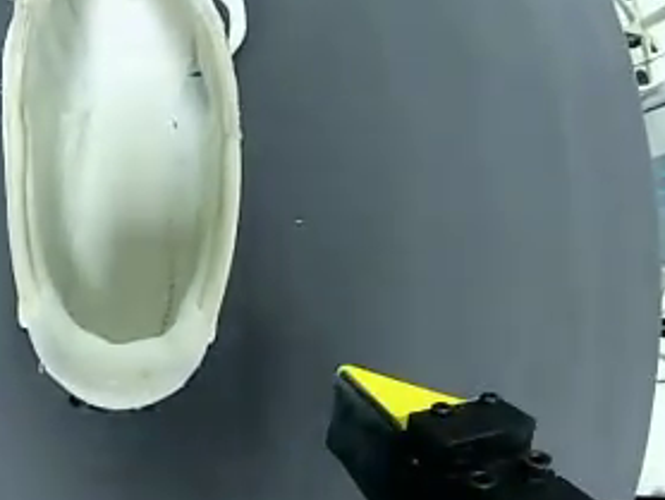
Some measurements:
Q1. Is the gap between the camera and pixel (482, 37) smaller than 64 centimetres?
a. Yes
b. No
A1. a

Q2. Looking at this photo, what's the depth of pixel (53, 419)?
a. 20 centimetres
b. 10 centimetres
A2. a

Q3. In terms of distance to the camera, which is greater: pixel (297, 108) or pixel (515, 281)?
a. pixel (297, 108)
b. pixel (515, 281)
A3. b

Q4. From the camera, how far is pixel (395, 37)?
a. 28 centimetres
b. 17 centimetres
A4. a

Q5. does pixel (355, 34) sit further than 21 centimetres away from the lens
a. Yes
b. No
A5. a

